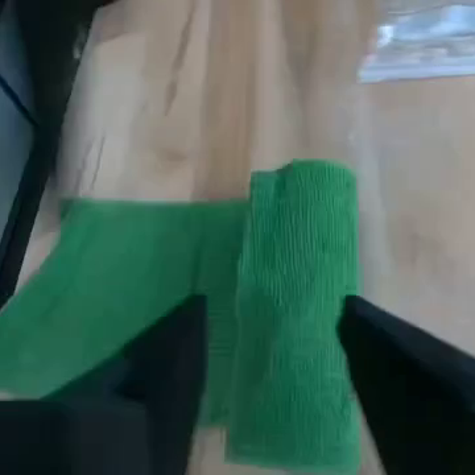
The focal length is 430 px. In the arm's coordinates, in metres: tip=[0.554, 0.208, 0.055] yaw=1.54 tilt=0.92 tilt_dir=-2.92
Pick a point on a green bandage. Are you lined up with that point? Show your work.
Green bandage: at (289, 304)
Going straight down, the gripper lands at: (312, 360)
Gap right in the picture ≈ -0.007 m
Gap up in the picture ≈ 0.022 m
Picture right, in the arm's axes = (cos(yaw), sin(yaw)) = (cos(1.54), sin(1.54)) = (0.031, 1.000)
Picture up, in the arm's axes = (-sin(yaw), cos(yaw)) = (-1.000, 0.031)
Move = gap right × picture right + gap up × picture up = -0.007 × (0.031, 1.000) + 0.022 × (-1.000, 0.031) = (-0.022, -0.006) m
New position = tip + move = (0.554, 0.208) + (-0.022, -0.006) = (0.532, 0.202) m
Distance to move = √((-0.022)² + (-0.006)²) = 0.023 m
Lined up (within 0.02 m)? 0.023 ≥ 0.02, so no
